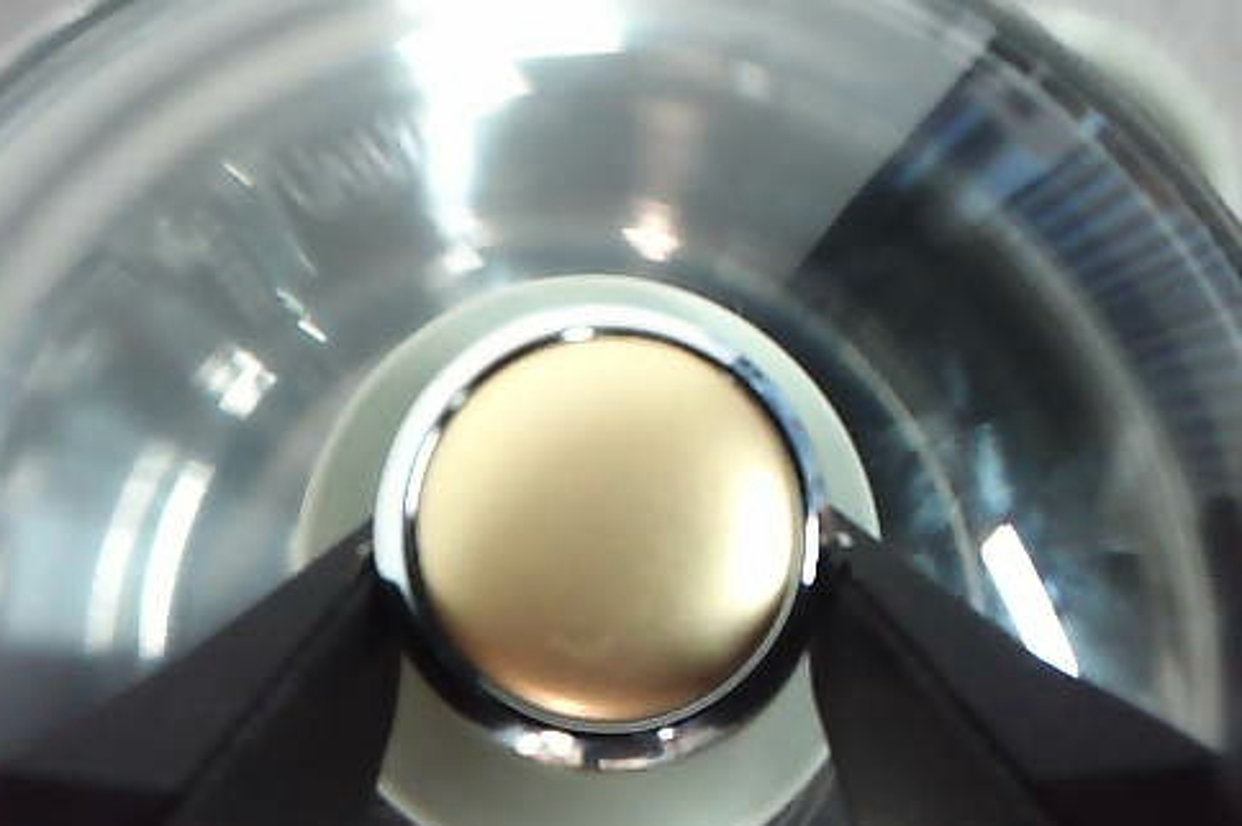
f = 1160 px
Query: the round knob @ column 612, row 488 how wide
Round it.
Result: approximately 4 centimetres
